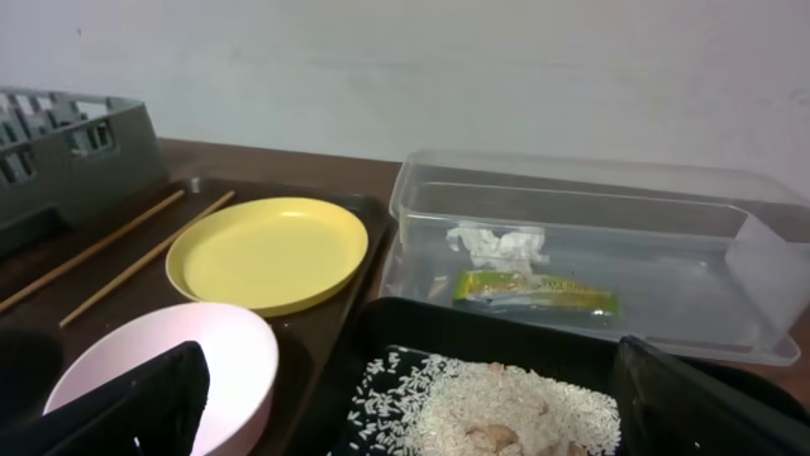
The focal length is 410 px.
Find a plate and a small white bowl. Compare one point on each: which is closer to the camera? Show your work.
Plate: at (268, 255), depth: about 40.5 cm
Small white bowl: at (232, 333), depth: about 27.1 cm
Compare the depths: 27.1 < 40.5
Closer: small white bowl
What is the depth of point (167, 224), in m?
0.453
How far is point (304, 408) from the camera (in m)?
0.235
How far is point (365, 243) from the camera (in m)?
0.403
